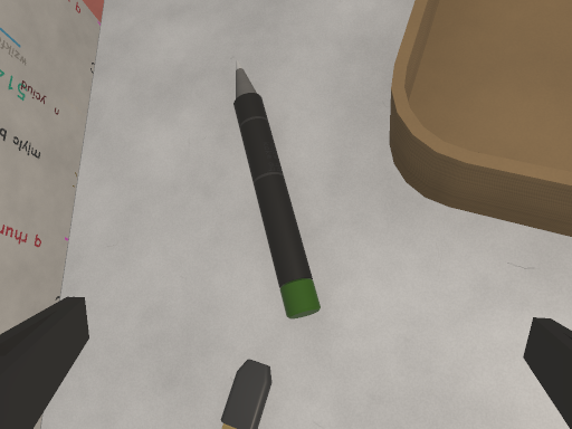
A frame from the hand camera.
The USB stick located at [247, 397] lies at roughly 18.3 centimetres from the camera.
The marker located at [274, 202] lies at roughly 20.1 centimetres from the camera.
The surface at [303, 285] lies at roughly 18.7 centimetres from the camera.
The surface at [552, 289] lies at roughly 18.1 centimetres from the camera.
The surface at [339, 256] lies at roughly 20.3 centimetres from the camera.
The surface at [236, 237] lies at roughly 21.6 centimetres from the camera.
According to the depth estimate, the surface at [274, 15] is 25.6 centimetres from the camera.
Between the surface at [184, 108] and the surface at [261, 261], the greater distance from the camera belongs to the surface at [184, 108].
